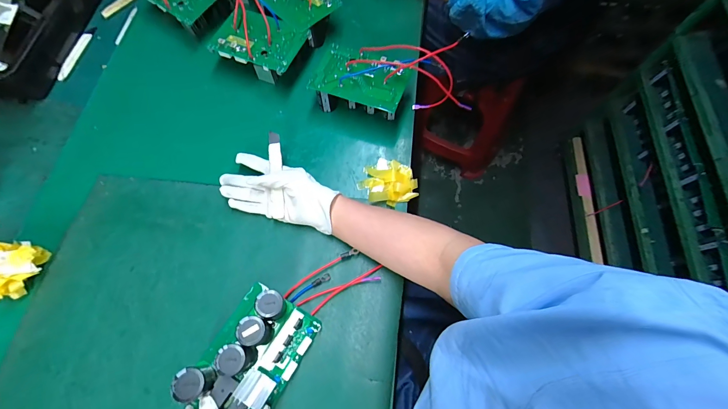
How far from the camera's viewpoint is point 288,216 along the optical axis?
1.616 ft

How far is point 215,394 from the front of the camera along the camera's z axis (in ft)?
1.249

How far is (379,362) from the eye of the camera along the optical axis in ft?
1.429

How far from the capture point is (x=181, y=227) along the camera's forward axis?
0.508m

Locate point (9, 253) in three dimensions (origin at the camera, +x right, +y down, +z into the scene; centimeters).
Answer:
(-47.7, 6.6, 43.4)

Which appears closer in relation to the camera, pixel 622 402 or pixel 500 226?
pixel 622 402

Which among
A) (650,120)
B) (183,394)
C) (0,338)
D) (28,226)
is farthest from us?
(650,120)

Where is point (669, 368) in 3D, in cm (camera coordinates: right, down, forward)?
(16.1, 8.6, 17.0)

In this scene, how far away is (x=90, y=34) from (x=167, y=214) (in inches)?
18.17

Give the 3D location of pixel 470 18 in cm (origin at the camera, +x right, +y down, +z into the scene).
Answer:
(22.8, -39.8, 69.0)

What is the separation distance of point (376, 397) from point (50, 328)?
18.36 inches

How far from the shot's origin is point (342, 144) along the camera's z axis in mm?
559

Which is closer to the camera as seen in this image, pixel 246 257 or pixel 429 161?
pixel 246 257

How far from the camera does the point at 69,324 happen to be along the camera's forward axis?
456mm

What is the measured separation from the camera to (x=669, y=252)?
0.855 m

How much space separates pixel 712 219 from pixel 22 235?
1375mm

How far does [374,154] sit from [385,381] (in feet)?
1.134

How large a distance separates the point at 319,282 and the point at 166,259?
0.783ft

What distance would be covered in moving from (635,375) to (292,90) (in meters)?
0.598

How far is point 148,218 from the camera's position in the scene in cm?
51.2

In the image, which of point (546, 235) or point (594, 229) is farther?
point (546, 235)

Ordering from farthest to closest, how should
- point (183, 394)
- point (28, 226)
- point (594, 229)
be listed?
point (594, 229) > point (28, 226) > point (183, 394)

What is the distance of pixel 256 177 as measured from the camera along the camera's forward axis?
19.27 inches
